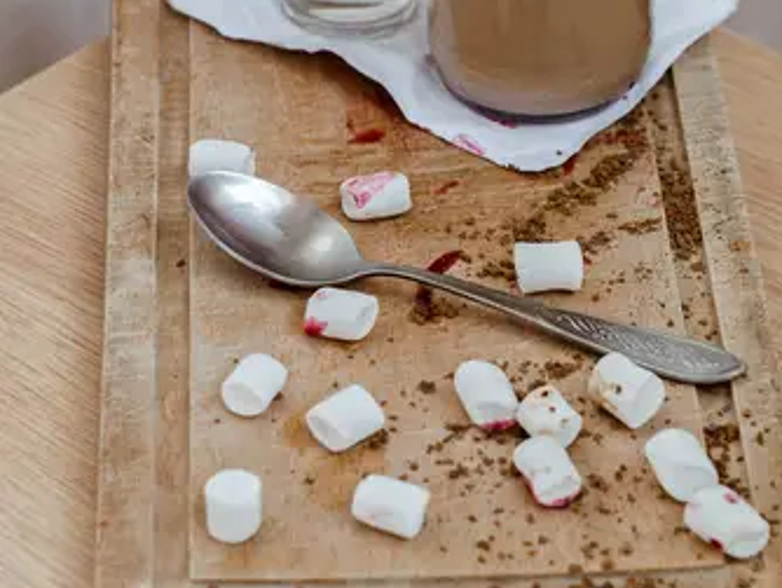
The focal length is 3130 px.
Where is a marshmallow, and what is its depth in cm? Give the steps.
Position in the image: (726, 521)
Edge pixels: (691, 500), (764, 544)
Span in pixels = √((764 − 691)² + (544 − 500)²) = 85 px
Actual span ≈ 2.0 cm
Depth = focal length × actual span / span in pixels = 3130 × 2.0 / 85 = 73.6 cm
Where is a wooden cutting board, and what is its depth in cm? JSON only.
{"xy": [410, 359], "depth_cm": 78.0}
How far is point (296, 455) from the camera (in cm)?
74.9
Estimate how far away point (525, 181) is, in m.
0.845
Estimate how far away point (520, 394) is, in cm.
76.7
